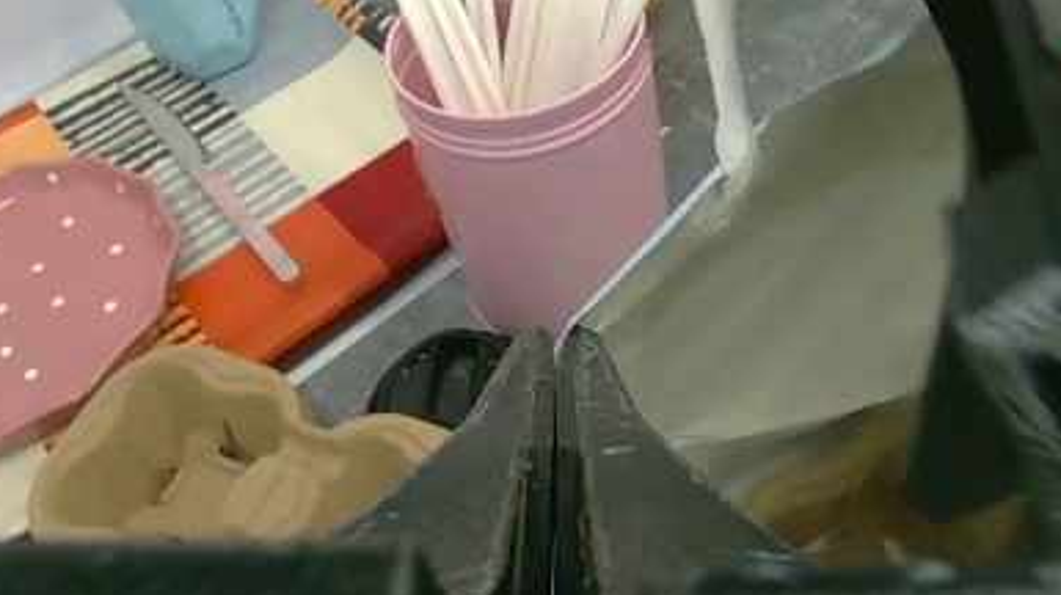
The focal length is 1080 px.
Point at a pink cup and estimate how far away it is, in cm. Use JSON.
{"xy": [549, 194], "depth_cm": 43.7}
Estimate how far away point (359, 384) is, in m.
0.524
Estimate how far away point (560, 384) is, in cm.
12.5
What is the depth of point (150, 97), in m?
0.688
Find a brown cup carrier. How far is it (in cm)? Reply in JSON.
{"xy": [197, 447], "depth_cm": 49.1}
